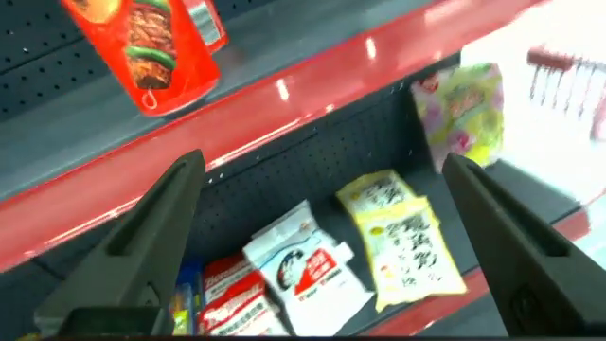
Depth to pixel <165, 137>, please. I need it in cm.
21.0cm.
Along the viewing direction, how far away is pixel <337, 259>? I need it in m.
0.532m.
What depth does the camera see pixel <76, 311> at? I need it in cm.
6.2cm.
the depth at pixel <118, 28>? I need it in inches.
7.1in.
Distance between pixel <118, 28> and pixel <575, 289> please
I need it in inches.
9.1in.
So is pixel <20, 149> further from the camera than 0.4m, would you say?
No.
